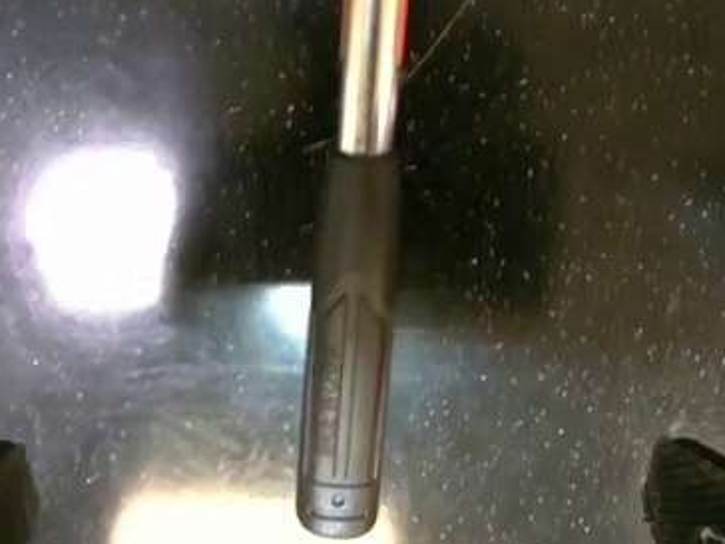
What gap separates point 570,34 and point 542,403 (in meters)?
0.074

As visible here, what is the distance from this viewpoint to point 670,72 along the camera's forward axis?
11.6 cm

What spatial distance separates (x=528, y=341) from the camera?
0.442 ft

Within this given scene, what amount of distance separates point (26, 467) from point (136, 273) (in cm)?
4.5

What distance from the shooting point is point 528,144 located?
0.121 metres

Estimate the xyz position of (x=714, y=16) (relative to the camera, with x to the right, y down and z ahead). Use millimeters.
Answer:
(61, -44, 113)

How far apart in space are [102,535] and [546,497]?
0.338 feet

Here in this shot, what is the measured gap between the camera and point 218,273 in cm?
13.0

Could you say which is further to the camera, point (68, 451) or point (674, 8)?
point (68, 451)

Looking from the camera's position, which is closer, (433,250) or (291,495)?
(433,250)

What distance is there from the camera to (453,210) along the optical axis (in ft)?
0.410

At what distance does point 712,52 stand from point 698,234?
0.110ft

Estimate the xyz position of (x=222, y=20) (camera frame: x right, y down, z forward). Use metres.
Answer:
(-0.025, -0.044, 0.113)

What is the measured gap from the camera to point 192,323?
0.438 ft

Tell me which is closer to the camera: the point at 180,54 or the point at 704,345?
the point at 180,54

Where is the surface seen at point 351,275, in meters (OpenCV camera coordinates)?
(-0.002, 0.001, 0.116)

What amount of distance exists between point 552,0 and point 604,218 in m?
0.041

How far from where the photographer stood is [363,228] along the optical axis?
4.45 inches

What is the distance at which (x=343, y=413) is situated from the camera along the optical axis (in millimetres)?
126

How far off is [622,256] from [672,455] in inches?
1.76

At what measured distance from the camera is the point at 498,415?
141mm
